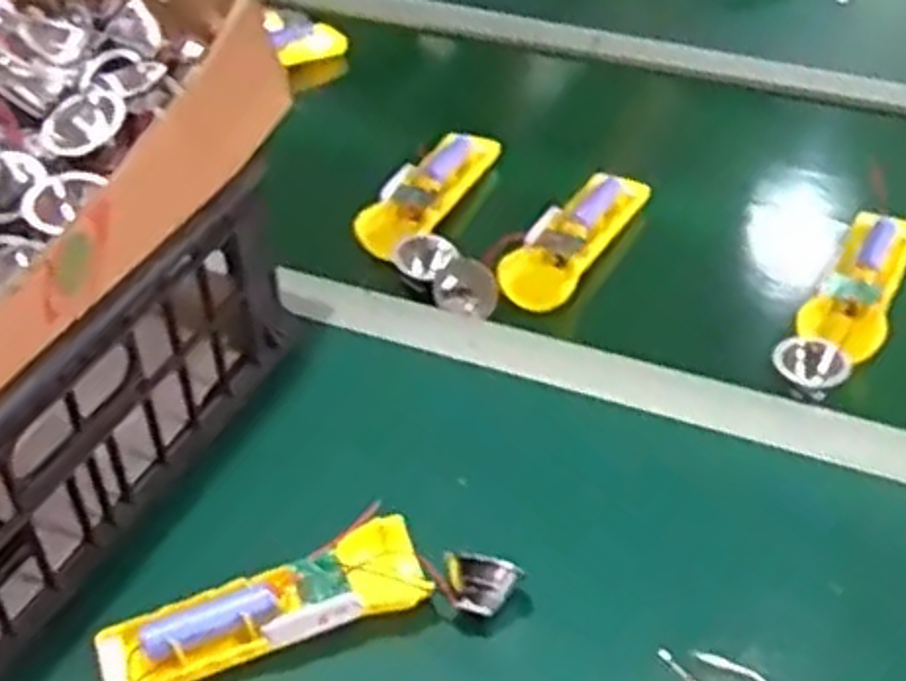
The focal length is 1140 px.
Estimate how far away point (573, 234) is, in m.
0.81
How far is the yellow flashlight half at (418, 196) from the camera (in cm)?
86.5
